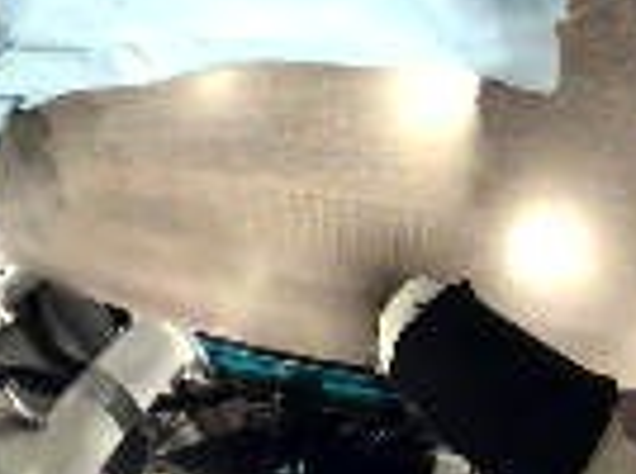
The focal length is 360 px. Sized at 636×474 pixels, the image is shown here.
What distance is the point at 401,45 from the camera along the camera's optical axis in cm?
14.7

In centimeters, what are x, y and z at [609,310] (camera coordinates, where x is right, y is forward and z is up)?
(16.5, 15.8, -4.1)

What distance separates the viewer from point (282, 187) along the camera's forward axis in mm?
211

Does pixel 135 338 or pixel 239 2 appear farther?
pixel 135 338

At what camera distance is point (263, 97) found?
0.188 meters

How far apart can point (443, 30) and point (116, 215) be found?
0.288m

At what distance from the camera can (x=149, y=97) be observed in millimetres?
221

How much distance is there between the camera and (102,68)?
22.7 cm

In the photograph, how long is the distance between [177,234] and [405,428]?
14.28 inches

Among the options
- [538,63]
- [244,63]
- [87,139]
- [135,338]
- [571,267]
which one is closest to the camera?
[538,63]

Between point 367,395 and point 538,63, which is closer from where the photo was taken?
point 538,63

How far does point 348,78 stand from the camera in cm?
16.4

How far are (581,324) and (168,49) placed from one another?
0.297 metres

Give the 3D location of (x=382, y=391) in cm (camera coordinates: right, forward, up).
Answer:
(7.4, 41.0, -19.0)

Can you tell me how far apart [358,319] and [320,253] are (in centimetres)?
5.5

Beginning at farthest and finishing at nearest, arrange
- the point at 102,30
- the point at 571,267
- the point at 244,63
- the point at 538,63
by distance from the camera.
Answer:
the point at 102,30 → the point at 244,63 → the point at 571,267 → the point at 538,63

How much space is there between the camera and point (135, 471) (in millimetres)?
1496

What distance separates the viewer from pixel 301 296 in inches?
9.85

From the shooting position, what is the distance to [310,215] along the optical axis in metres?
0.213

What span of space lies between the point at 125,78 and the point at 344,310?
218 mm

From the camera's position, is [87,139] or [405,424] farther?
[405,424]

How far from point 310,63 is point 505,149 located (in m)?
0.103

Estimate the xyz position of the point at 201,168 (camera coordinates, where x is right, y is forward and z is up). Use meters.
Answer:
(-0.076, 0.230, 0.044)
